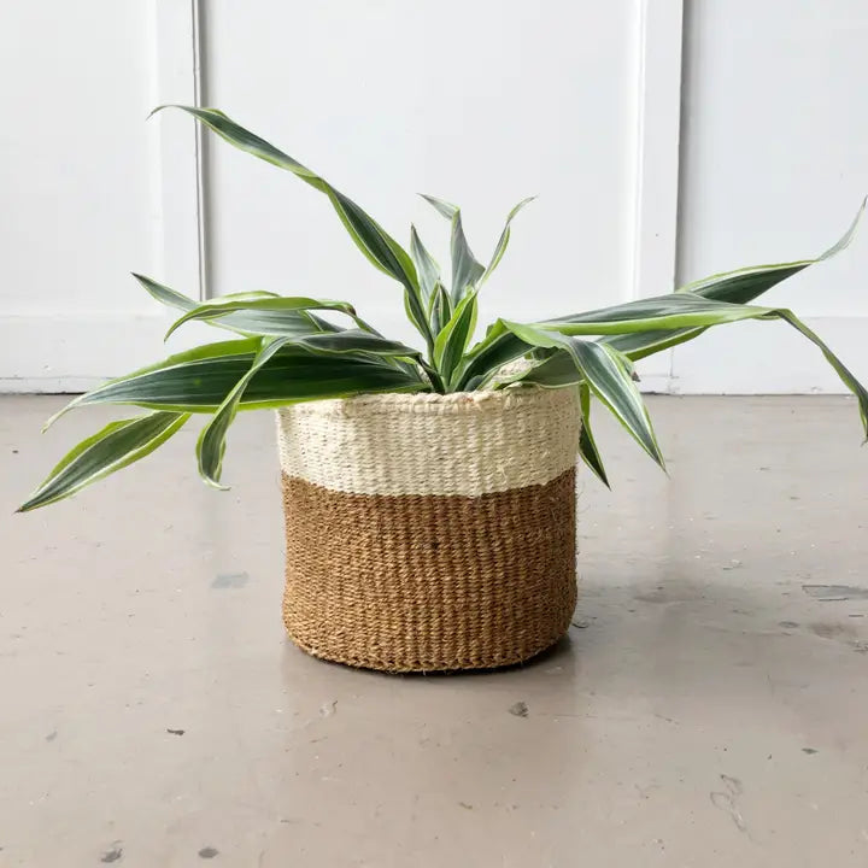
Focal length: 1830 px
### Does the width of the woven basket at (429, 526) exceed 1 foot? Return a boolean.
False

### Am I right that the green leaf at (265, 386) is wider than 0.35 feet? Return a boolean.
False

